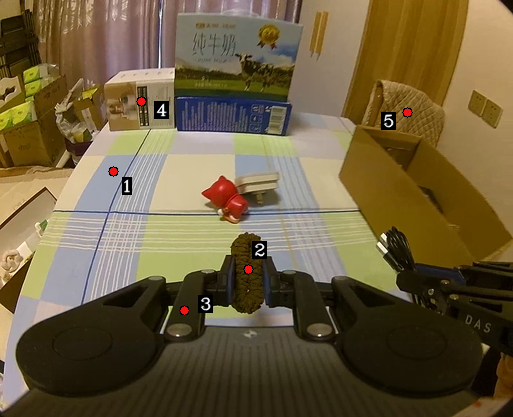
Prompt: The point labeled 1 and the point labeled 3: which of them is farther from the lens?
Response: the point labeled 1

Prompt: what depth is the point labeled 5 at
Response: 27.3 in

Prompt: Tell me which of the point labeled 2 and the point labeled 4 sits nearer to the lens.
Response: the point labeled 2

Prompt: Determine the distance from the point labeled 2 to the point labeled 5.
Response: 34.9 in

